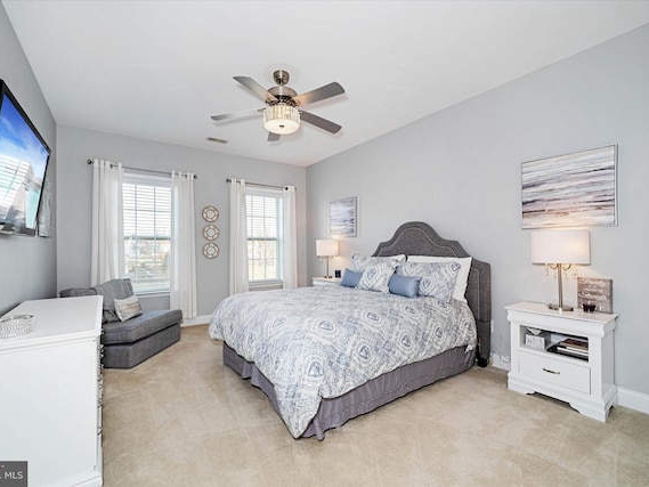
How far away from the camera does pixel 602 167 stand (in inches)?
108

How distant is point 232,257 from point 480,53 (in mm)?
4382

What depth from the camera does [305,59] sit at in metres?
2.79

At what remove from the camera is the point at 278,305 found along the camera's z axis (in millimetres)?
2887

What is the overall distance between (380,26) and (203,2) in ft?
4.15

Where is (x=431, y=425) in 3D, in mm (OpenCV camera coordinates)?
(755, 1293, 2291)

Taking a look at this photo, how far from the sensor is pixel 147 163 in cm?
478

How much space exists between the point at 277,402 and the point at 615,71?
3710 mm

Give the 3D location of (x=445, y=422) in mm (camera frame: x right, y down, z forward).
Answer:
(869, 1294, 2340)

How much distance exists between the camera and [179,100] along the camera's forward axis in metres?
3.53

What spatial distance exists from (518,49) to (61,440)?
13.5 feet

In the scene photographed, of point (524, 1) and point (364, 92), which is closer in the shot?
point (524, 1)

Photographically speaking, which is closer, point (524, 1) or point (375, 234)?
point (524, 1)

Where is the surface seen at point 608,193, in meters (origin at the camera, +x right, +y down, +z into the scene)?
(2.33, -0.41, 2.71)

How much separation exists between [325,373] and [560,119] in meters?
3.07

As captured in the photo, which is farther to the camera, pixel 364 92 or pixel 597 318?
pixel 364 92

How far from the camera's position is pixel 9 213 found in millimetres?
1855

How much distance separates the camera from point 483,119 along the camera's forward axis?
11.8ft

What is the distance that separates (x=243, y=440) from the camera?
210 cm

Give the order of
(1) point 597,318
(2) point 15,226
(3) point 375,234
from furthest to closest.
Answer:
(3) point 375,234 → (1) point 597,318 → (2) point 15,226

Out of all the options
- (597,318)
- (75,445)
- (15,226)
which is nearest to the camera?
(75,445)

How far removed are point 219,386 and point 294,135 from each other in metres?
3.48

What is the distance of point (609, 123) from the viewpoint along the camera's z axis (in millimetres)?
2724
